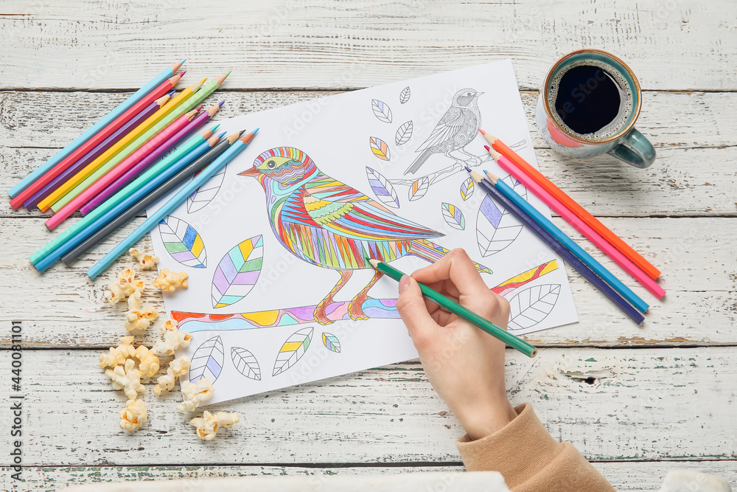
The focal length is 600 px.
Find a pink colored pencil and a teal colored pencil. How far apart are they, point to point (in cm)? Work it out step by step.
Pink colored pencil: at (578, 223), depth ≈ 45.5 cm
Teal colored pencil: at (94, 129), depth ≈ 45.7 cm
Difference across the image ≈ 37.2 cm
Depth difference = 45.7 − 45.5 = 0.2 cm
Straight-line distance = √(difference across the image² + depth difference²) = √(37.2² + 0.2²) = 37.2 cm
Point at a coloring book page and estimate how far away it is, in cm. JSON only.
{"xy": [346, 217], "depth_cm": 45.8}
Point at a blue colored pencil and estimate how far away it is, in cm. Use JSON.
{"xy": [553, 243], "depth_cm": 45.1}
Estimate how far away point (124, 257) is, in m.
0.45
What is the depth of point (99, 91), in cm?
46.8
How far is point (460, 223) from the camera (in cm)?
45.7
